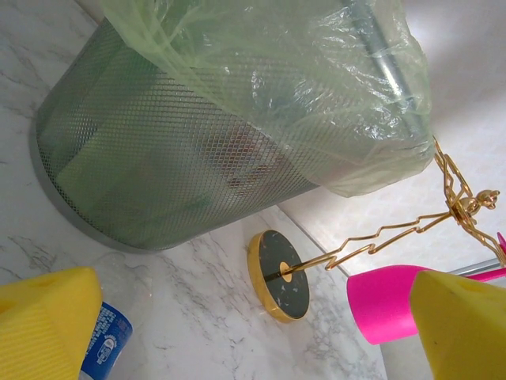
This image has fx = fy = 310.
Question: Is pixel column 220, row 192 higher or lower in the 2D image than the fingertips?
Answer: Higher

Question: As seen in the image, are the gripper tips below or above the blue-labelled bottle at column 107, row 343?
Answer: Above

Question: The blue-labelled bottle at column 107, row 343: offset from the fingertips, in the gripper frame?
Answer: Left 98 mm, then down 117 mm, then forward 57 mm

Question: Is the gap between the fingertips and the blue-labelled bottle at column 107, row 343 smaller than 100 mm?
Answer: No

